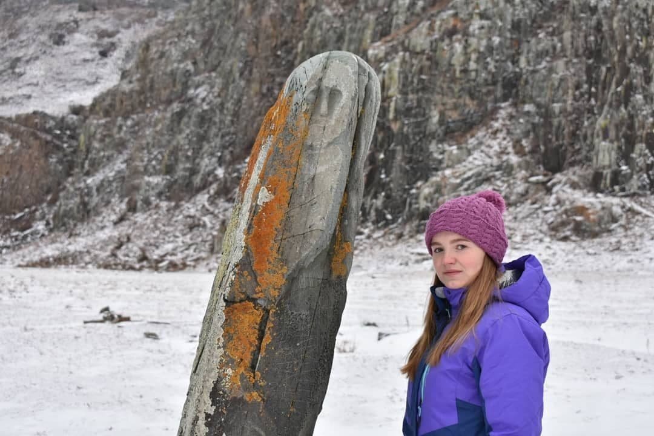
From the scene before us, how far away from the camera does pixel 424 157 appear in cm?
2361

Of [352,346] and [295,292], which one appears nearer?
[295,292]

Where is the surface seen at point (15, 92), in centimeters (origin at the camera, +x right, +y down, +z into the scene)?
(-2353, -945, 4262)

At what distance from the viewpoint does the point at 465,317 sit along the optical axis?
2254 mm

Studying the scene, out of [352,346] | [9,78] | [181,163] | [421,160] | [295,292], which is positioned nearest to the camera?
[295,292]

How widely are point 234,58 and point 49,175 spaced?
46.3ft

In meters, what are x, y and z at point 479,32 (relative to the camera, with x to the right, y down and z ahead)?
(6.47, -7.86, 23.89)

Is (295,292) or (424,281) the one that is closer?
(295,292)

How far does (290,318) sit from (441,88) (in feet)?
73.6

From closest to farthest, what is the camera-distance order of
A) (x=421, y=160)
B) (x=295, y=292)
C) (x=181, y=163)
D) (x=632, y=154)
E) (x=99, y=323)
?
(x=295, y=292) < (x=99, y=323) < (x=632, y=154) < (x=421, y=160) < (x=181, y=163)

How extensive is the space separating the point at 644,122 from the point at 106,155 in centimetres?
2875

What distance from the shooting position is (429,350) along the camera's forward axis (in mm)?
2453

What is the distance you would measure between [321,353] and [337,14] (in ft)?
94.1

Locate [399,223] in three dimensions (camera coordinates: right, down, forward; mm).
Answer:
(2910, 229, 22500)

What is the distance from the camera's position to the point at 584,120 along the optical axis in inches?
838

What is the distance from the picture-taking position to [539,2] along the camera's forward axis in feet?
78.8

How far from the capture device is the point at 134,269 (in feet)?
78.1

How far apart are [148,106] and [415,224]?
21.2 meters

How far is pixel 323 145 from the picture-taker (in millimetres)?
3285

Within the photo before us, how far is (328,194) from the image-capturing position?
323cm

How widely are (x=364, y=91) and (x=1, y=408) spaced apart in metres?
4.47

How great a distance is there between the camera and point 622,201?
1870cm
